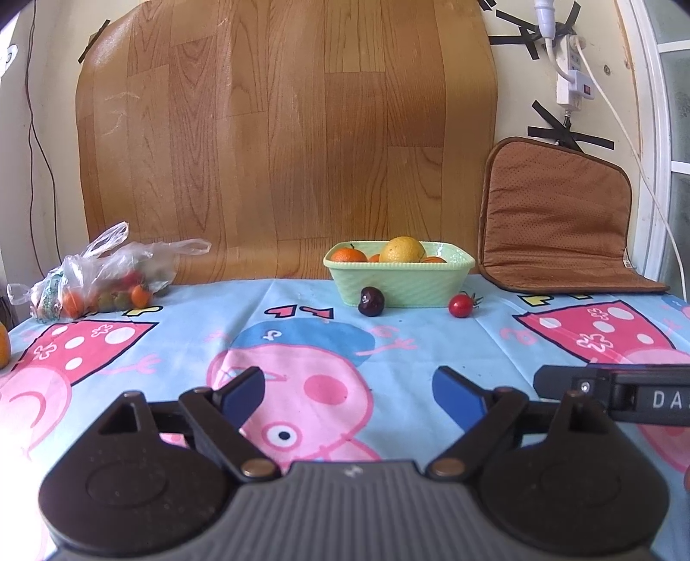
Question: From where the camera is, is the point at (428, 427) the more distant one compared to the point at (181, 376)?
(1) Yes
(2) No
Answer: 2

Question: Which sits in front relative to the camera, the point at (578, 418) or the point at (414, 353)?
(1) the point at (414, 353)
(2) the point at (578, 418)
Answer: 2

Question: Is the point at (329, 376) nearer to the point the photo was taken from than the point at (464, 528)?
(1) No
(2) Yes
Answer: 1

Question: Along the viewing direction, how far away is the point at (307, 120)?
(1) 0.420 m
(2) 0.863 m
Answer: 1

